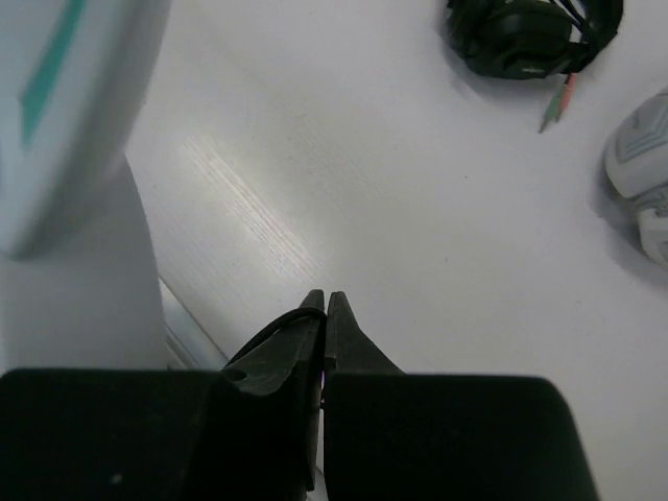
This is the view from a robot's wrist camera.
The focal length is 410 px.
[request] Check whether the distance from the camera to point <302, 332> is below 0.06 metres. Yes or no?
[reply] no
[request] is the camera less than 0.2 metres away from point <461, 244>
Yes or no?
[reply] no
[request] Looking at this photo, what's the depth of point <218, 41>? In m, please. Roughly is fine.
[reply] 0.38 metres
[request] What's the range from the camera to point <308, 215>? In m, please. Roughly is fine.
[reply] 0.36 metres
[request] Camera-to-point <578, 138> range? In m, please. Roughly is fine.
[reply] 0.40 metres
